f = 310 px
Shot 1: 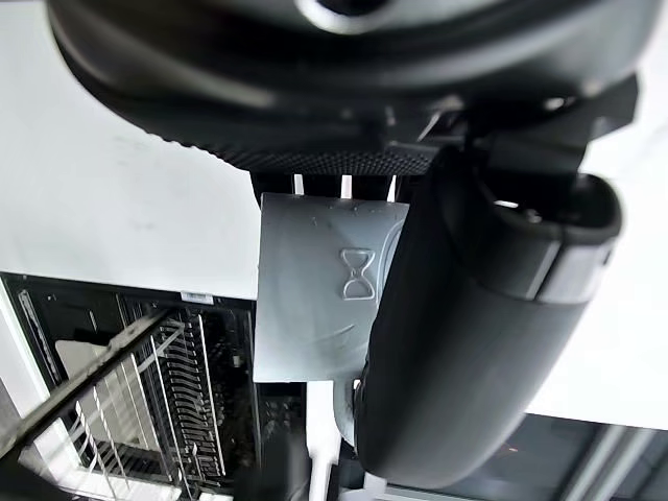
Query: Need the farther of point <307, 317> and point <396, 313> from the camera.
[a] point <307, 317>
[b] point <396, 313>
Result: a
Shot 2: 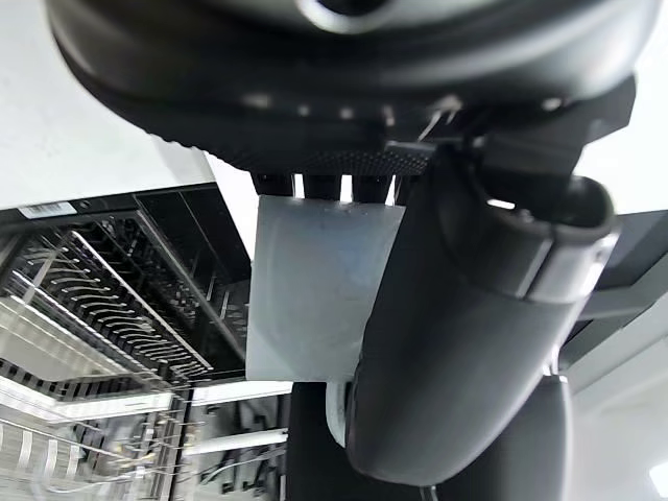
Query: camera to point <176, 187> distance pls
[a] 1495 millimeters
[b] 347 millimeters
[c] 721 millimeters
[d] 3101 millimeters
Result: b
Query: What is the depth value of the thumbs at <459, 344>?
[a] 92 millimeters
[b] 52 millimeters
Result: b
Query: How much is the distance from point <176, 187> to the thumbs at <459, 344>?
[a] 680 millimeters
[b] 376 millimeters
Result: b
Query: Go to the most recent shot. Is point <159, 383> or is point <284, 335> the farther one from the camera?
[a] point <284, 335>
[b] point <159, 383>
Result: b
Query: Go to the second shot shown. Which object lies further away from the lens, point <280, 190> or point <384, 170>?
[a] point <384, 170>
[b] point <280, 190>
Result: b
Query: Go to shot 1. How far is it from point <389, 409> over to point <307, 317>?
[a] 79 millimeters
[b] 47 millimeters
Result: b
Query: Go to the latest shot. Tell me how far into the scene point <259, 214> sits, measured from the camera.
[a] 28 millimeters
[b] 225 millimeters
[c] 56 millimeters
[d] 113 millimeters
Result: d
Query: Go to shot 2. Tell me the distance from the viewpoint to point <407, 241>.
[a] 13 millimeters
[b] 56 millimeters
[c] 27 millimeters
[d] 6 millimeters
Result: b
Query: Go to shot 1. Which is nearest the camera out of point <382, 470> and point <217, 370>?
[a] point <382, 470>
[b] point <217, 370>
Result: a
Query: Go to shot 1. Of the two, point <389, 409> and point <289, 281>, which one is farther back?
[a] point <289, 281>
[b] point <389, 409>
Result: a
